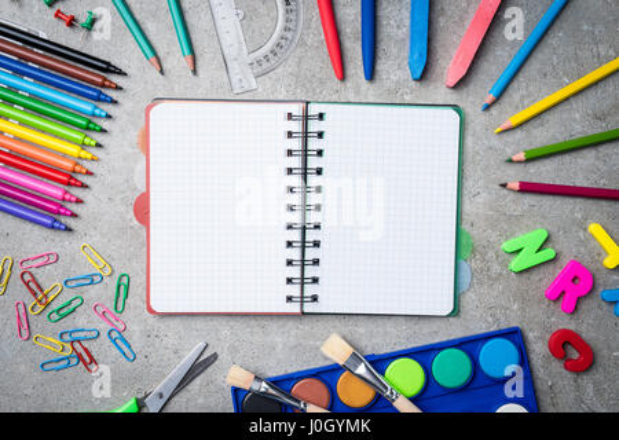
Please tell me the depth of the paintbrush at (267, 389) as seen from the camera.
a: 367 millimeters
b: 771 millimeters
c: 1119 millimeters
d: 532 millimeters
a
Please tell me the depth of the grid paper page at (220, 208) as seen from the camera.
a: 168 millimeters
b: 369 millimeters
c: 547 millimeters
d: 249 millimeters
b
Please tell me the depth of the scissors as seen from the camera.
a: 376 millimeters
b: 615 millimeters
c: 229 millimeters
a
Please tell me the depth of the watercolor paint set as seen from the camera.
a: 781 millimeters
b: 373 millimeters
b
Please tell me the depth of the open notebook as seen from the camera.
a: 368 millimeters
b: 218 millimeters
a
